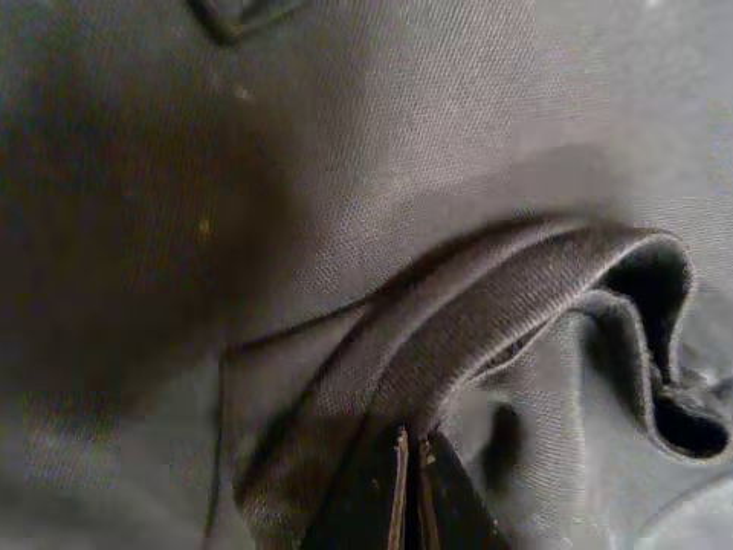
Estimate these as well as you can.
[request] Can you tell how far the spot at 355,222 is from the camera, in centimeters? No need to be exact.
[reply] 11 centimeters
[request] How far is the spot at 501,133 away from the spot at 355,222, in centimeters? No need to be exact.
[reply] 4 centimeters
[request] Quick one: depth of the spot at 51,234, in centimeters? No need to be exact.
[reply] 10 centimeters
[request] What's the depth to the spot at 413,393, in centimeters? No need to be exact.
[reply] 10 centimeters
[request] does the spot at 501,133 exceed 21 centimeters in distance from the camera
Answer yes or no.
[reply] No
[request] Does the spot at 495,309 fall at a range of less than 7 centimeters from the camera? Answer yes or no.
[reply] No
